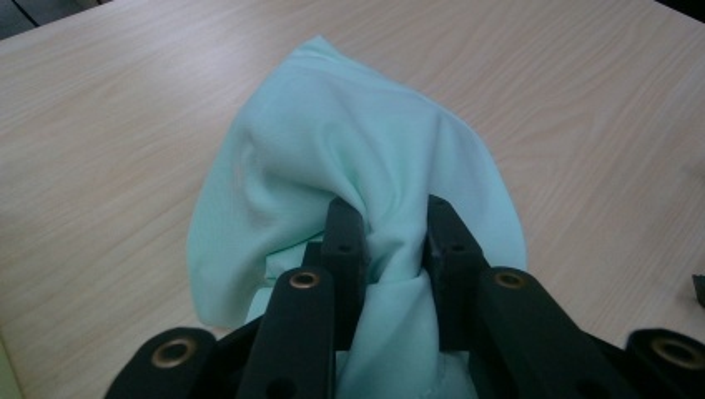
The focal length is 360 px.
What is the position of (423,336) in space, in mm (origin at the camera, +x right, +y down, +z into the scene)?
(15, 30, 78)

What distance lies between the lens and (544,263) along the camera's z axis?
0.209 metres

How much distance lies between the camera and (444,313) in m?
0.079

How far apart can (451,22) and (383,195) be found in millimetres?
287

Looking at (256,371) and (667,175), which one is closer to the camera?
(256,371)

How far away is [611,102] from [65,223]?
0.386m

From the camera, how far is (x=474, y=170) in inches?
5.45

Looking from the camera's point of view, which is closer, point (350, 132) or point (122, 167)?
point (350, 132)

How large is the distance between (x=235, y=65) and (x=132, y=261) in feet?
0.547

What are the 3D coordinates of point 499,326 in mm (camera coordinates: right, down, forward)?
(25, 22, 61)

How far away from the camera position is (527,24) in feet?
1.072

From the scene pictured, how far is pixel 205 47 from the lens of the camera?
294 millimetres

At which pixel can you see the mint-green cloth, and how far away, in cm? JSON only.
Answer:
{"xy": [350, 158], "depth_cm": 10.8}

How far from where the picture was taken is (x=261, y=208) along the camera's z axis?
113mm

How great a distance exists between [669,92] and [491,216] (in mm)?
272

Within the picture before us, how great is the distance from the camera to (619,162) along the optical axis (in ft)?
0.816

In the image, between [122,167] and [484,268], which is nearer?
[484,268]

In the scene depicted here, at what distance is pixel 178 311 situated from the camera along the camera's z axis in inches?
7.39
